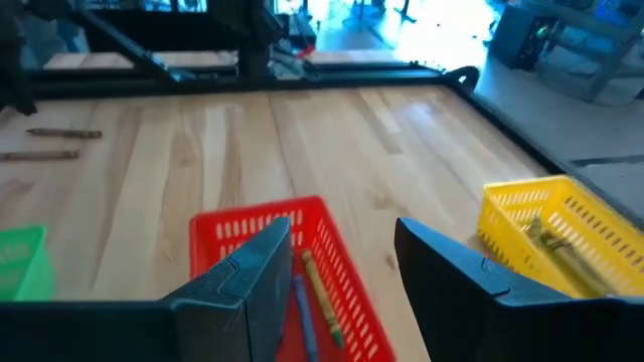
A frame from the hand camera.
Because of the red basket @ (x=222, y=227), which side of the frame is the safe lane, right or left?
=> Right.
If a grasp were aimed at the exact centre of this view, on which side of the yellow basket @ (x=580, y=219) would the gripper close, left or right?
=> Left.
